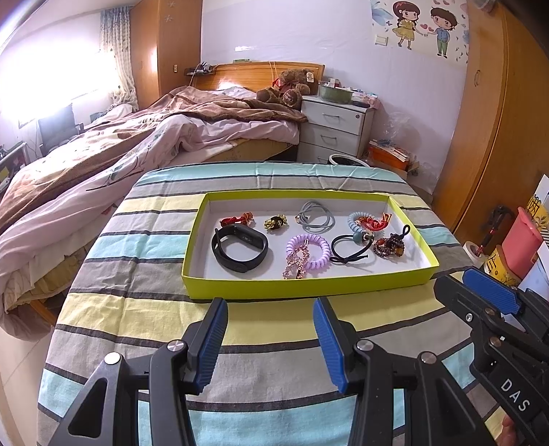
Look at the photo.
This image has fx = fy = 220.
The green tray located at (304, 286) is at a depth of 19.3 cm.
Pixel (419, 339) is at a depth of 16.6 cm.
Pixel (192, 118) is at a depth of 85.2 cm.
Pixel (413, 297) is at a depth of 20.8 cm.
Pixel (310, 143) is at a depth of 133.8 cm.
